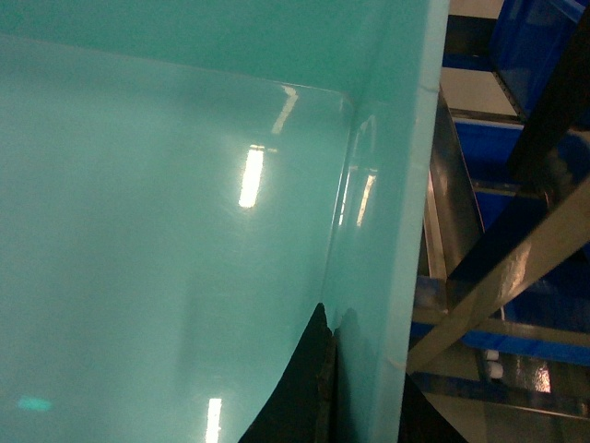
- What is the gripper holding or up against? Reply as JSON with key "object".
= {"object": "smooth, shiny teal object"}
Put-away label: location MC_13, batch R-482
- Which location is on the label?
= The location on the label is MC_13.
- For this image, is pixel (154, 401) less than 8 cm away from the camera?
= no
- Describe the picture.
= A close-up of a smooth, shiny teal object with dark gripper tips at the bottom edge, and metal framework with blue parts behind it on the right.
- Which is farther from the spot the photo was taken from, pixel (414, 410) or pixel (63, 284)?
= pixel (63, 284)
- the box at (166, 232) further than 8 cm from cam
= yes
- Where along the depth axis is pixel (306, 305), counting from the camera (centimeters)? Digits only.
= 16.3
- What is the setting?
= It looks like an indoor area with metal framework and blue parts in the background.
